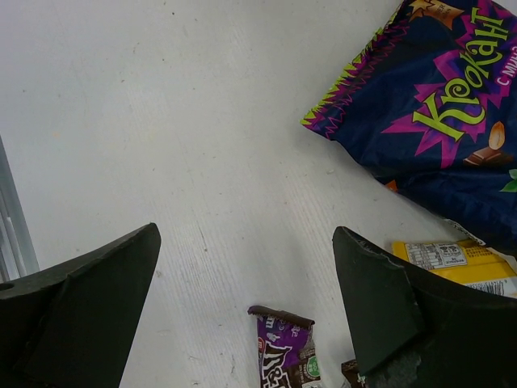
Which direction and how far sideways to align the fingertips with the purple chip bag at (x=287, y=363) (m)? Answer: 0.030 metres right to line up with the purple chip bag at (x=287, y=363).
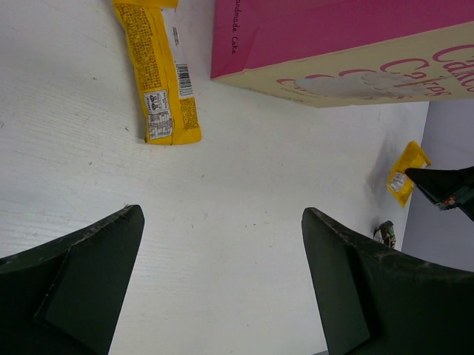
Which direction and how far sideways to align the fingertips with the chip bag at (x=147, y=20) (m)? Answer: 0.066 metres left to line up with the chip bag at (x=147, y=20).
